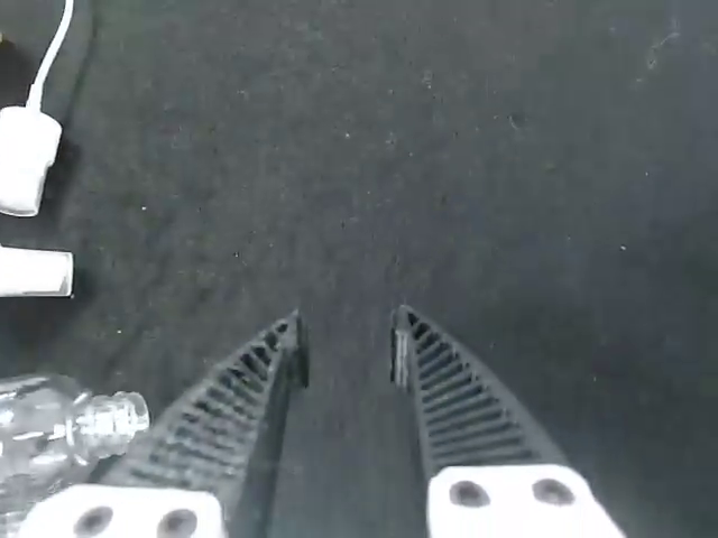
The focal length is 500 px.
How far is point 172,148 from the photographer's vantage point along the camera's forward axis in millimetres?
228

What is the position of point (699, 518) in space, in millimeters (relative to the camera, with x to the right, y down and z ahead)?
(110, 83, 167)

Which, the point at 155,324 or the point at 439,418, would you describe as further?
the point at 155,324

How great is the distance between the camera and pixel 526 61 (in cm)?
23.8

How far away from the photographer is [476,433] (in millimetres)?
95

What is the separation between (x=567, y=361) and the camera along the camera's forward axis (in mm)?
187

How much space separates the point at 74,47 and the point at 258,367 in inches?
8.79

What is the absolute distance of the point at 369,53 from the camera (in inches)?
9.57

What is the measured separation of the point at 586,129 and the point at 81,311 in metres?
0.225

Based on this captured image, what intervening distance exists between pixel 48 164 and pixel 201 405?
0.560 feet

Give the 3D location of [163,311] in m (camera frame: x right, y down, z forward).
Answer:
(-0.081, 0.017, 0.201)

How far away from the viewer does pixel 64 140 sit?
0.232 m

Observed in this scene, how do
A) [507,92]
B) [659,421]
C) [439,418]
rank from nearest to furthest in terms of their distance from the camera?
[439,418] < [659,421] < [507,92]

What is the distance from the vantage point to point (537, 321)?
0.193 metres

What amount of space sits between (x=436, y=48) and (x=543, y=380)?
0.525ft

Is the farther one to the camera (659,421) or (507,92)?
(507,92)

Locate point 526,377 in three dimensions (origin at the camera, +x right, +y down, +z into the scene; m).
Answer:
(0.058, 0.040, 0.186)

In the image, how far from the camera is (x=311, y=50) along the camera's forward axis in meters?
0.245

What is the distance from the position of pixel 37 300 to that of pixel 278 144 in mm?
118

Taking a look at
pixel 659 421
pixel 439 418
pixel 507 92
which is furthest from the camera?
pixel 507 92

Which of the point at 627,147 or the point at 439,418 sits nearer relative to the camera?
the point at 439,418

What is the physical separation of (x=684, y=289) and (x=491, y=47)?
0.452ft

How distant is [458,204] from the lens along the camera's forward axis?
0.213 metres
